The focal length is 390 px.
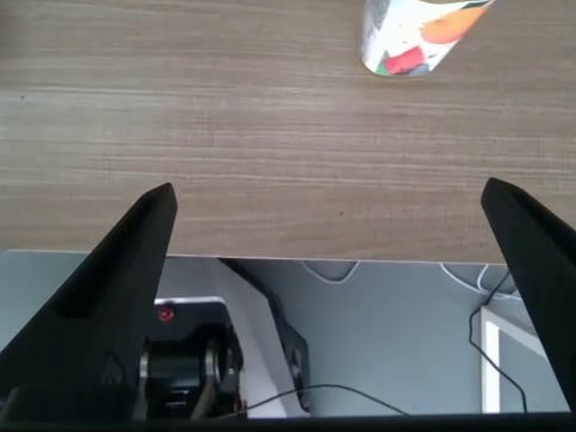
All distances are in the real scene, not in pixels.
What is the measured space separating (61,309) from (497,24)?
370 mm

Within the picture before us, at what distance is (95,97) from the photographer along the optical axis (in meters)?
0.33

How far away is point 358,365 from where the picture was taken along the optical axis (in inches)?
40.55

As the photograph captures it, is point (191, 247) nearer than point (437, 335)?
Yes

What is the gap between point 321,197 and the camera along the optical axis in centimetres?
32.4

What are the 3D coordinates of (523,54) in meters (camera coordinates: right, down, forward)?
(0.197, -0.135, 0.317)

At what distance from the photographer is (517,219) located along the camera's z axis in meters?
0.10

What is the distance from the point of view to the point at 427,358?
1.02 meters

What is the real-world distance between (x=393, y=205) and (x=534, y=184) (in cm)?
12.0

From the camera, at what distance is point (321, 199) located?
0.32 meters

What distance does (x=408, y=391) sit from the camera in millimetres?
1022

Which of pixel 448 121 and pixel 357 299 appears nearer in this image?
pixel 448 121

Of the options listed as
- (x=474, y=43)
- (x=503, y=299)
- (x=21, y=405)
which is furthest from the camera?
(x=503, y=299)

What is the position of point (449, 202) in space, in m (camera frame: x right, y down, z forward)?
(0.134, -0.012, 0.321)

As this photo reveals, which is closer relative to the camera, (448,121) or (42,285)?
(448,121)

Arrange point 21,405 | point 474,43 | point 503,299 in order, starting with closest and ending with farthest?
point 21,405, point 474,43, point 503,299

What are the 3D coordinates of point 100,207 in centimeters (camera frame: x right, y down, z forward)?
(-15.8, -0.8, 33.1)

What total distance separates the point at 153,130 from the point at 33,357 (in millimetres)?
286

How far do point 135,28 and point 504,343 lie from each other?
3.572 feet

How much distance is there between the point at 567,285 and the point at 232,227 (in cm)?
26.8

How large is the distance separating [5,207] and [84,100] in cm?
11.4

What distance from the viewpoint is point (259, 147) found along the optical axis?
32.4 cm

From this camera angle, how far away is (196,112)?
326mm
